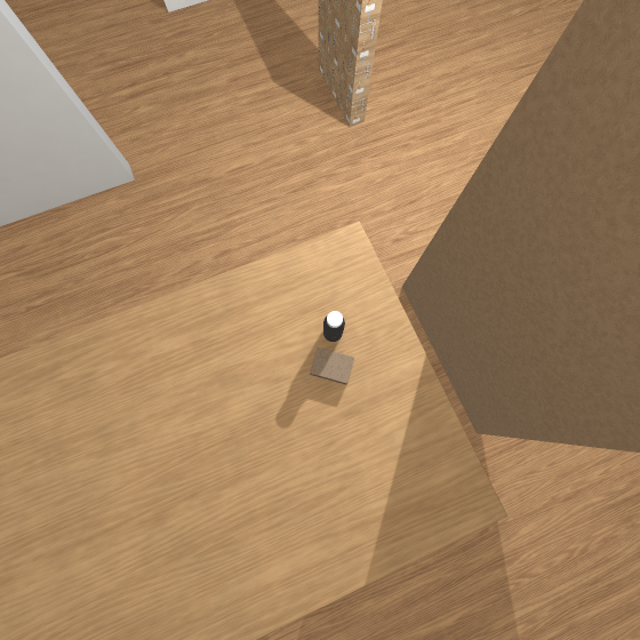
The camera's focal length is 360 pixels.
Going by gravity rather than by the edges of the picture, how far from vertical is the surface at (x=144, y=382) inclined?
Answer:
90 degrees
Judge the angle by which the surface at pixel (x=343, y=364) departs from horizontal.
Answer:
0 degrees
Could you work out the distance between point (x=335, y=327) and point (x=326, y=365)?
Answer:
10cm
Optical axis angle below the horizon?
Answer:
75 degrees
